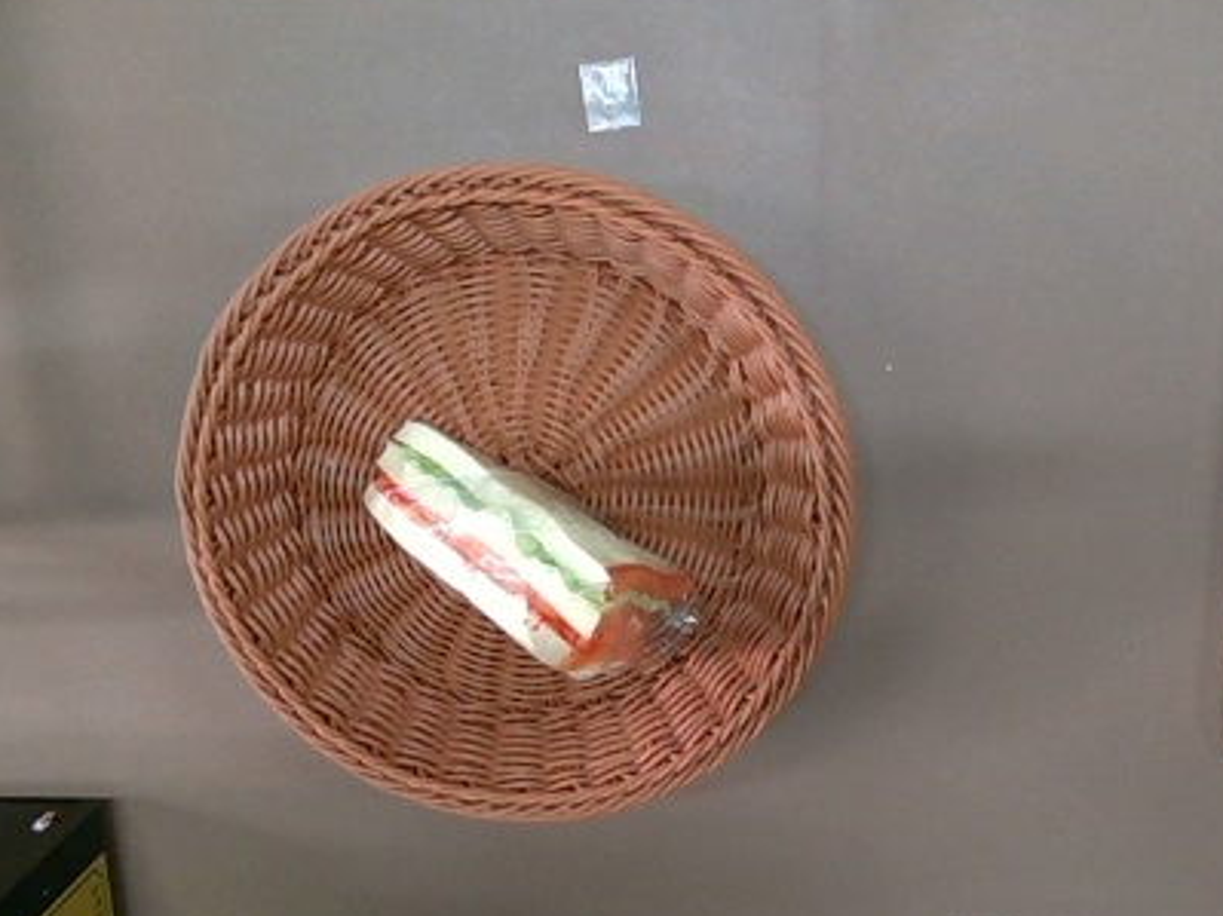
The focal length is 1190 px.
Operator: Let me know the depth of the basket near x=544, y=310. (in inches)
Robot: It's roughly 21.2in from the lens.
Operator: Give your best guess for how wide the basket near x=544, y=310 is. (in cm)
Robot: Roughly 29.3cm.
